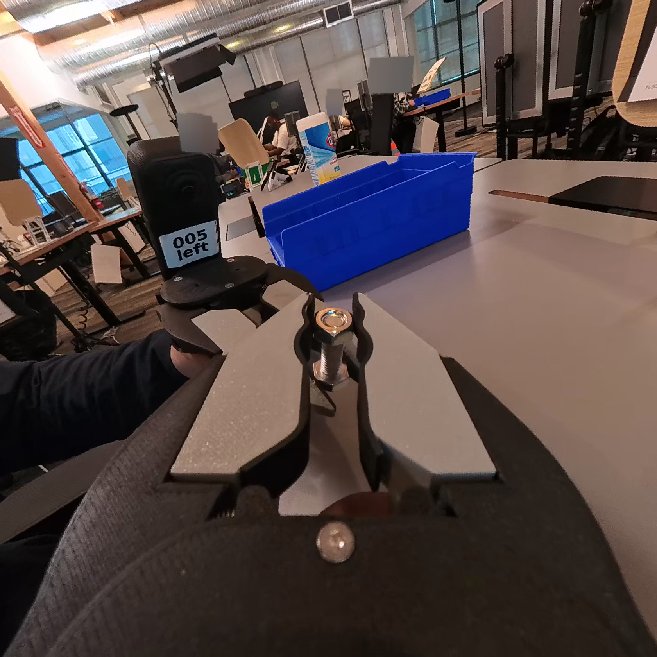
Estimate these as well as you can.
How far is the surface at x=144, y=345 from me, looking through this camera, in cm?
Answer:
31.1 cm
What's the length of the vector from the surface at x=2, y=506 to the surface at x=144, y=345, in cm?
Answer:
40.3 cm
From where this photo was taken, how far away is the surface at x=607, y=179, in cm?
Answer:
46.3 cm
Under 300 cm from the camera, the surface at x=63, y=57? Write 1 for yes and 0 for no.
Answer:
0
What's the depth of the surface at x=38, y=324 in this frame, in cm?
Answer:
176.8 cm
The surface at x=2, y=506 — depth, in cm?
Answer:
46.4 cm
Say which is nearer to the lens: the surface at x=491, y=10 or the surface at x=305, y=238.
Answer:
the surface at x=305, y=238
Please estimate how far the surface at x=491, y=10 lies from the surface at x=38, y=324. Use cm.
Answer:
240.2 cm
